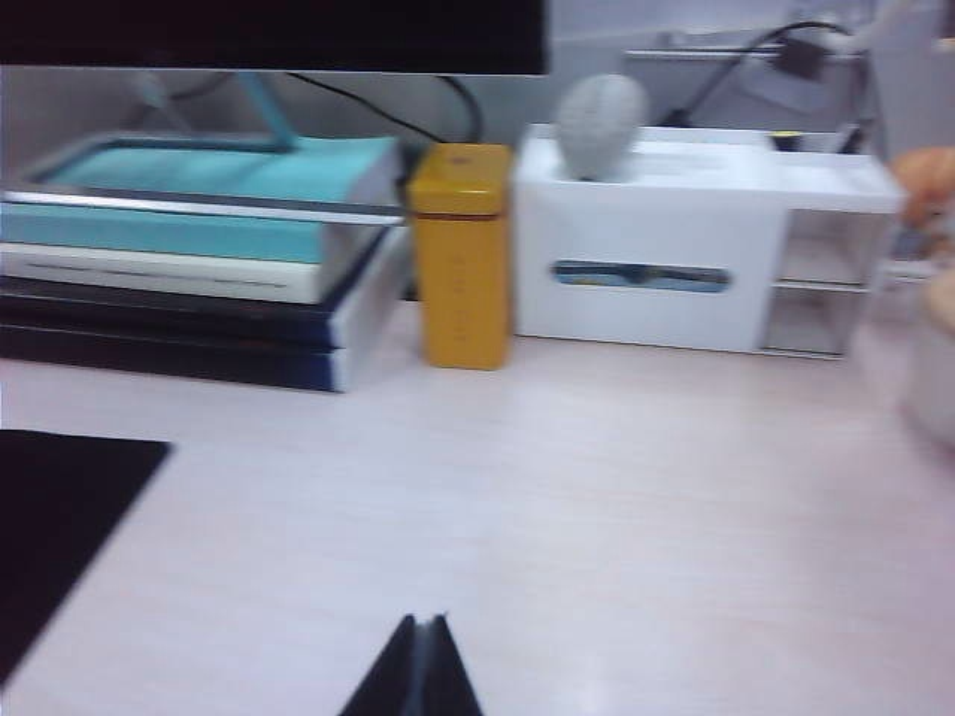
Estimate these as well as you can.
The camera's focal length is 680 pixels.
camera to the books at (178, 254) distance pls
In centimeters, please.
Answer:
Depth: 47.7 cm.
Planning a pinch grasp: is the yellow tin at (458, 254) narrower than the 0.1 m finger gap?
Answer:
Yes
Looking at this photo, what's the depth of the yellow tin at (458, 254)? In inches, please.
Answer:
Roughly 16.9 in.
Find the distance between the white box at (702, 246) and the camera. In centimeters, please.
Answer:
Its depth is about 44.3 cm.
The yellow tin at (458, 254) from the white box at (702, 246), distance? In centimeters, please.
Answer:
About 15.9 cm.
